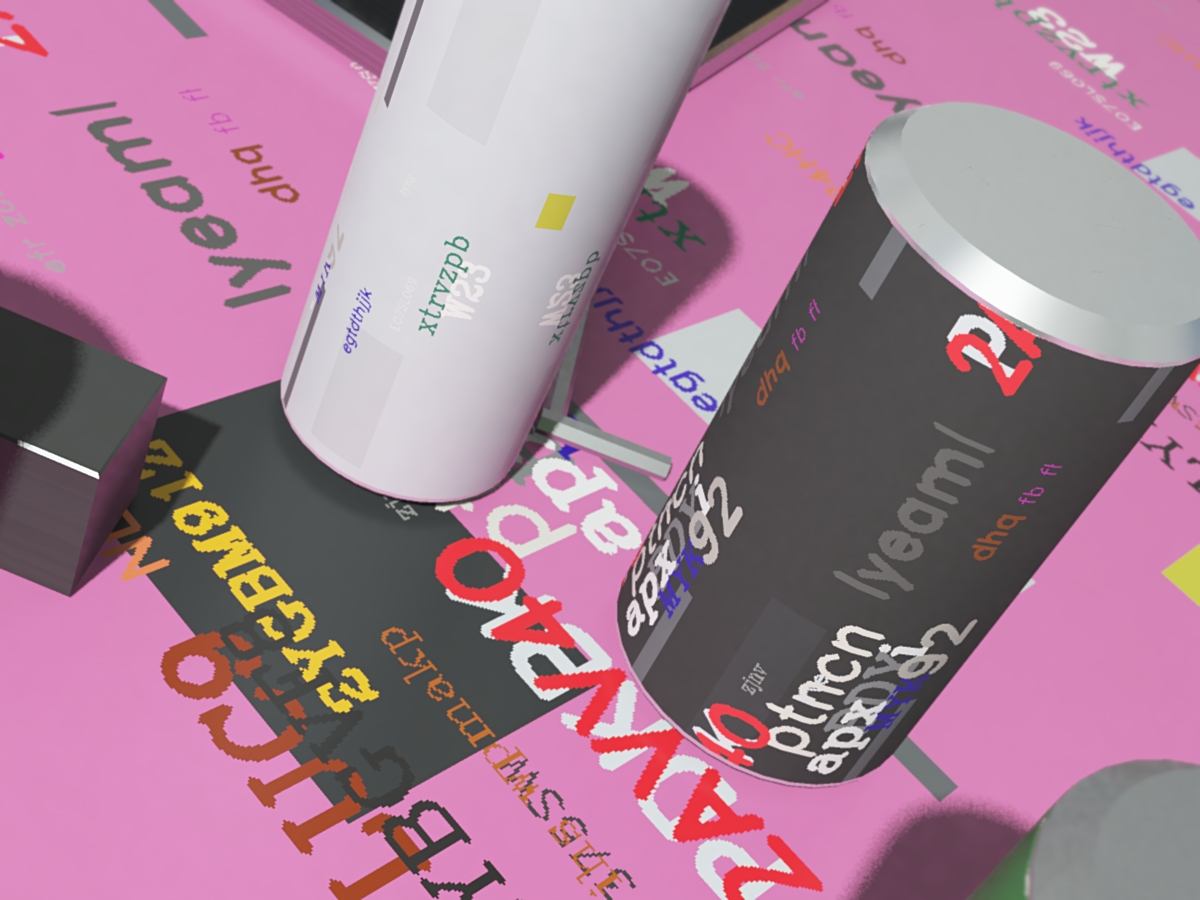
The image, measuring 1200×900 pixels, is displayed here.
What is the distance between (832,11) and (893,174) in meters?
0.359

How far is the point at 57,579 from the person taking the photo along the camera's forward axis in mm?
305

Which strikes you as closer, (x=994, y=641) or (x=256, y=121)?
(x=994, y=641)

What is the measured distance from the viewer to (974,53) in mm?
633

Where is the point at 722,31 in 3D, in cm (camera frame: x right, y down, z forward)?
(3.9, -13.2, 54.2)

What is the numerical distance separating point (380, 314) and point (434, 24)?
5.8cm

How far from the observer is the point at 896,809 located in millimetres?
345

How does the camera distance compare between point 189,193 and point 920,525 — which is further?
point 189,193

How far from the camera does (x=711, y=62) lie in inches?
20.91

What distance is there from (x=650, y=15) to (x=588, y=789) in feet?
0.459

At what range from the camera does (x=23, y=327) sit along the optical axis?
306 mm

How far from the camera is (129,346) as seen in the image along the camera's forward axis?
360 millimetres

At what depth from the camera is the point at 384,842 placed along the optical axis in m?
0.295

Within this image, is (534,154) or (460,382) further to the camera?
(460,382)

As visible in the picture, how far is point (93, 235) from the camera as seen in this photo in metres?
0.381

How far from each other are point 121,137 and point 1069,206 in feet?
0.760

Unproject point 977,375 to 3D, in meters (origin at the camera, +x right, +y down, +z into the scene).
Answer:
(0.059, -0.012, 0.268)
